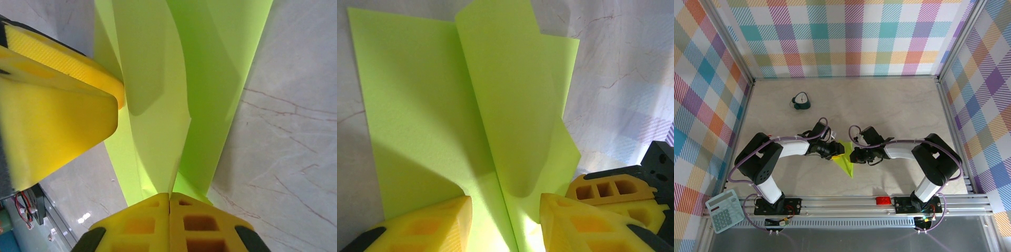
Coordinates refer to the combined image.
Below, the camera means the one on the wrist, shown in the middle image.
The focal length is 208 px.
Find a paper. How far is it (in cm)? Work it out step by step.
Pixel: (421, 115)
Endpoints: (372, 146), (480, 117)
Apparent size = √((480 - 372)² + (146 - 117)²) = 112 px
Physical size ≈ 3.7 cm
Distance = focal length · physical size / apparent size = 208 · 3.7 / 112 = 6.9 cm
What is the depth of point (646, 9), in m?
0.15
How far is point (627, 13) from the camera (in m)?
0.14
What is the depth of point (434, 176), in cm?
7.5
